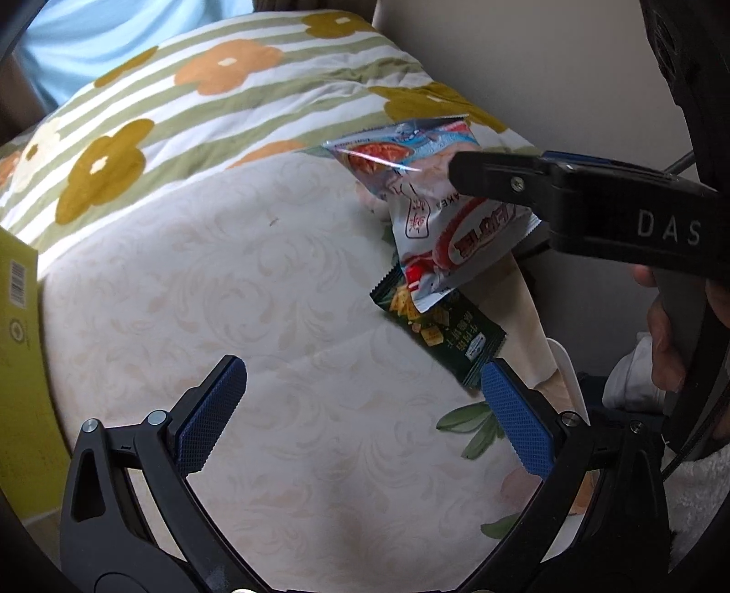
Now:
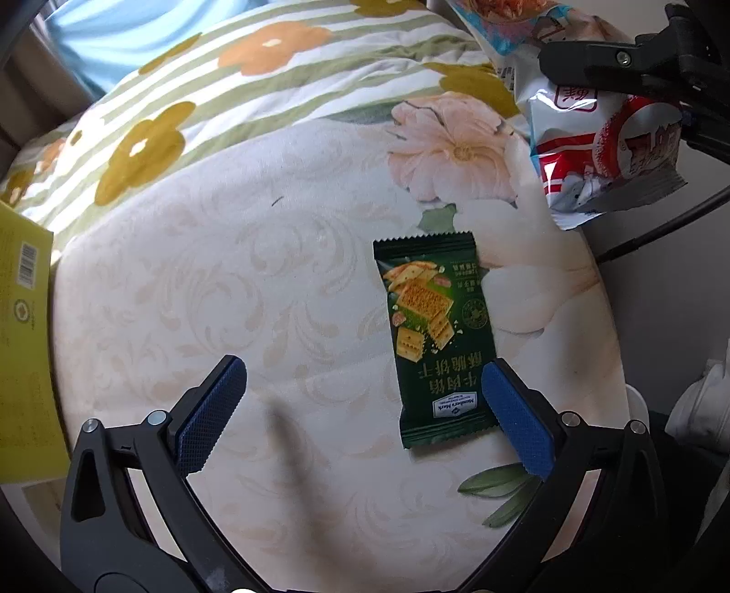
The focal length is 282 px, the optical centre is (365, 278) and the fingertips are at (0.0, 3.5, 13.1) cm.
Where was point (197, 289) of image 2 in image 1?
[213, 295]
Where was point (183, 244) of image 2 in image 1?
[193, 258]
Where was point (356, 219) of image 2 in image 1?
[337, 234]
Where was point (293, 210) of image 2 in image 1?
[287, 229]
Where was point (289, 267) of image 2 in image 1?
[290, 273]
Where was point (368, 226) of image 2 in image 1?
[347, 239]
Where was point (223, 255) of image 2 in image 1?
[233, 266]
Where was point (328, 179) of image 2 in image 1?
[312, 203]
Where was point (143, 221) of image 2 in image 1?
[146, 239]
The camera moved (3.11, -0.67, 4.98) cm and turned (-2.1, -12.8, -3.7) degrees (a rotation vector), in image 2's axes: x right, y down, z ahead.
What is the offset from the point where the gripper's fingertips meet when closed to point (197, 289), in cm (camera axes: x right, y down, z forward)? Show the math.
Match in image 1: (213, 295)
Lens distortion: large, but it mostly cancels out here
Without the rotation = (213, 295) rotated by (2.1, 12.8, 3.7) degrees = (286, 277)
Disparity in x = 286 - 197 = 89 px
Pixels from centre = 286 - 365 = -79 px
Depth = (focal length × move right - pixels from centre × move ahead) / disparity = (282 × 3.11 - (-79) × 4.98) / 89 = (877.02 - (-393.42)) / 89 = 1270.44 / 89 = 14.3 cm
Right of the camera ≈ -9.7 cm
Down from the camera ≈ 0.7 cm
From the fingertips = (right, down, depth) - fingertips = (-9.7, 0.7, 14.3) - (0.0, 3.5, 13.1) = (-9.7, -2.8, 1.2) cm
Would closing now pinch that exact spot? no
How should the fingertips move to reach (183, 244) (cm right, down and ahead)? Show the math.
Match in image 1: (193, 258)
Lens distortion: large, but it mostly cancels out here
Without the rotation = (193, 258) rotated by (2.1, 12.8, 3.7) degrees = (271, 242)
Disparity in x = 271 - 183 = 88 px
Pixels from centre = 271 - 365 = -94 px
Depth = (focal length × move right - pixels from centre × move ahead) / disparity = (282 × 3.11 - (-94) × 4.98) / 88 = (877.02 - (-468.12)) / 88 = 1345.14 / 88 = 15.3 cm
Right of the camera ≈ -11.7 cm
Down from the camera ≈ -2.1 cm
From the fingertips = (right, down, depth) - fingertips = (-11.7, -2.1, 15.3) - (0.0, 3.5, 13.1) = (-11.7, -5.6, 2.2) cm
Would closing now pinch that exact spot? no
